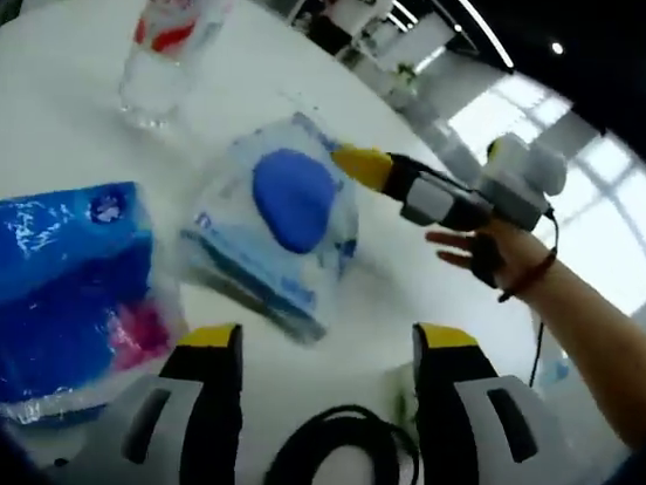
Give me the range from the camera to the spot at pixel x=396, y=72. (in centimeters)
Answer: 257.6 centimeters
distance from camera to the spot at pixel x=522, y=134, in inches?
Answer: 88.2 inches
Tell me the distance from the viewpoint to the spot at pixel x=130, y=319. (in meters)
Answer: 0.083 meters
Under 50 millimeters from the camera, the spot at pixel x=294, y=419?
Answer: no
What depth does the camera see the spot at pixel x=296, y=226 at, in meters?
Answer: 0.179 meters
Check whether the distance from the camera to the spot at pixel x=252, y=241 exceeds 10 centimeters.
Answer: yes
